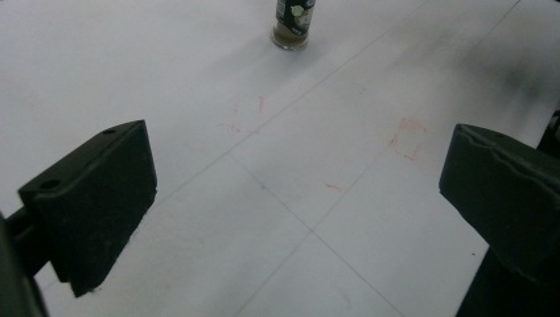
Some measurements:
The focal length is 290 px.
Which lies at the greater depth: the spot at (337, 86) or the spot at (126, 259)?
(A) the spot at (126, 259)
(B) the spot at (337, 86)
(B) the spot at (337, 86)
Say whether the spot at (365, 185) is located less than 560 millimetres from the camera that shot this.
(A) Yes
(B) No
(A) Yes
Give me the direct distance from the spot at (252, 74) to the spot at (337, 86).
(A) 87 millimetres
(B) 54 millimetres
(A) 87 millimetres
